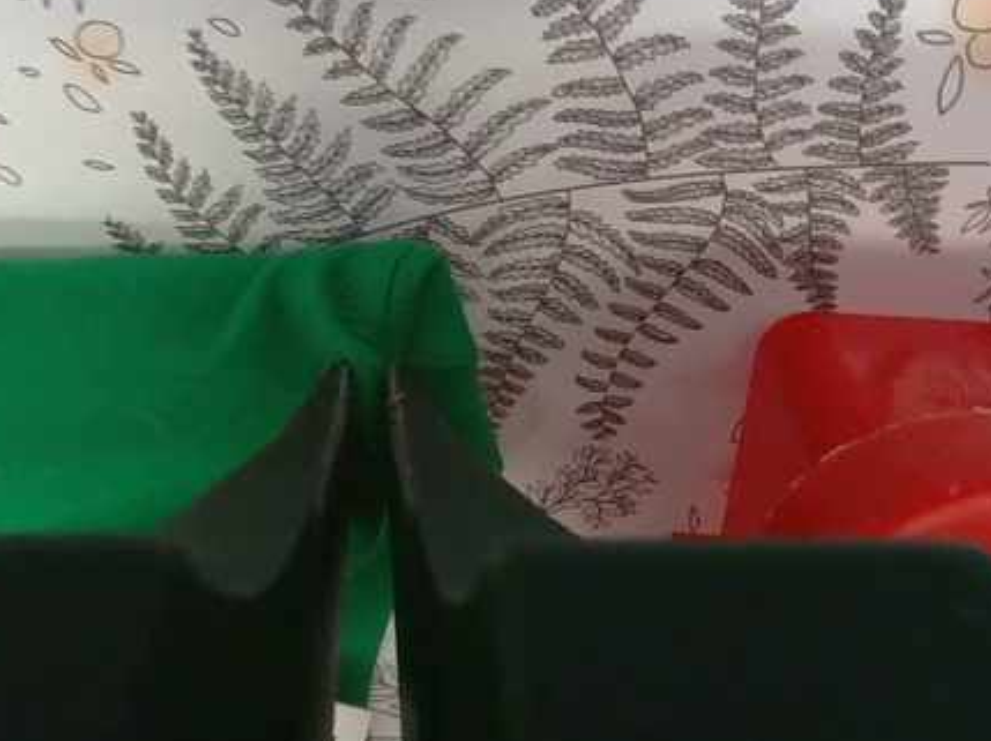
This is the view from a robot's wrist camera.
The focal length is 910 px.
Q: Which side of the image would the white label at pixel (354,721) move toward on its way to the green fabric at pixel (65,395), the left or the right?
A: Left.
Q: In image coordinates, must the white label at pixel (354,721) move up or down to reach the green fabric at pixel (65,395)?
A: Up.
